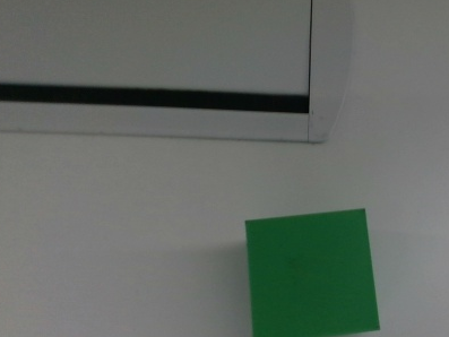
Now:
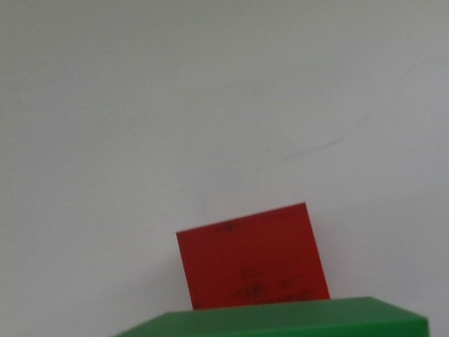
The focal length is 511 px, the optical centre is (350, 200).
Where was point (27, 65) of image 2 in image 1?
out of view
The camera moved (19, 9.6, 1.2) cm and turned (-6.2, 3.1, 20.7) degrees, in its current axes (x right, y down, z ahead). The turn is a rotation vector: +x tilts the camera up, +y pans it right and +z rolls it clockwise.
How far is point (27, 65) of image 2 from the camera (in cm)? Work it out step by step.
In image 1: out of view, so can't triangulate
Depth by eye ≈ 24.5 cm
